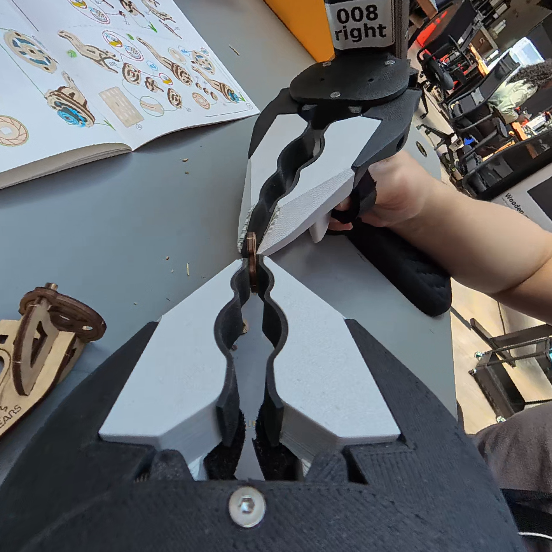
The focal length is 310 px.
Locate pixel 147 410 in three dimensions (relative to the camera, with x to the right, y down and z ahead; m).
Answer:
(-0.029, 0.030, 0.066)

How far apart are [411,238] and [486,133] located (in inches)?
149.26

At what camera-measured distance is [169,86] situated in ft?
0.706

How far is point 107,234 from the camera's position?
0.489 feet

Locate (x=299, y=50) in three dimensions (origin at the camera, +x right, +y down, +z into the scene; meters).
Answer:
(0.027, -0.289, 0.421)

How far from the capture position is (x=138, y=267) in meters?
0.152

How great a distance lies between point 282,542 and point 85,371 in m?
0.107

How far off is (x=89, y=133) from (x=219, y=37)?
8.63 inches

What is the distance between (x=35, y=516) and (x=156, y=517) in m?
0.022

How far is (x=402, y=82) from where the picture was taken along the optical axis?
18.8 cm

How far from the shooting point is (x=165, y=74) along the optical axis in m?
0.219

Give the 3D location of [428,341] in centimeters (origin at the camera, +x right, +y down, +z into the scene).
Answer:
(14.7, 6.5, 31.2)

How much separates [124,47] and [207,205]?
0.377 ft

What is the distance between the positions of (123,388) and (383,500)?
0.192ft

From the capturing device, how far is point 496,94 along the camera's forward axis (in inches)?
133.22

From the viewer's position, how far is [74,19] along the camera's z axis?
184 millimetres

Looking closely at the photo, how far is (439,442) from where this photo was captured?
0.064m

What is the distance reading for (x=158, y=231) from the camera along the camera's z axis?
169 millimetres
